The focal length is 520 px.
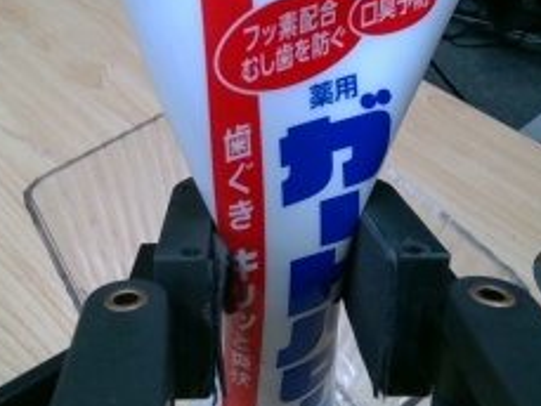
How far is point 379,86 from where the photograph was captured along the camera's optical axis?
0.074 metres

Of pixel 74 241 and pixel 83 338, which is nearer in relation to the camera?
pixel 83 338

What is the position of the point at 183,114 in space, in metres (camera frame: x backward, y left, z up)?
(-0.072, 0.012, 0.013)

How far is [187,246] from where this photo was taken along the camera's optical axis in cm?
7.5

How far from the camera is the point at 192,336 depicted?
0.077 m

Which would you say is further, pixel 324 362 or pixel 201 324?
pixel 324 362

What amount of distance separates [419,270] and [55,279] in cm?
21.7

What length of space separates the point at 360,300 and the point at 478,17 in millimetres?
1837

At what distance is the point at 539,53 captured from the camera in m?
1.581

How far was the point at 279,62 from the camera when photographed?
0.218 feet

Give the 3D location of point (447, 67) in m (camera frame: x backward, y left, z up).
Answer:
(-1.510, -0.514, 0.397)

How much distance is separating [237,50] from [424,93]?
0.328 meters

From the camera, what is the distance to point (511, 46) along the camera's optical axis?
1600 mm

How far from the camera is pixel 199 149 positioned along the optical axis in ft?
0.243

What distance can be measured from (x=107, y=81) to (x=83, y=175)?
0.478 feet

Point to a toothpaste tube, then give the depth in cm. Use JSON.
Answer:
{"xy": [294, 152], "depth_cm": 7.5}

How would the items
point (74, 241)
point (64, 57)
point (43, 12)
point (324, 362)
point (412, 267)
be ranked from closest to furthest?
point (412, 267)
point (324, 362)
point (74, 241)
point (64, 57)
point (43, 12)

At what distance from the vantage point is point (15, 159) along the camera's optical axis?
298 millimetres
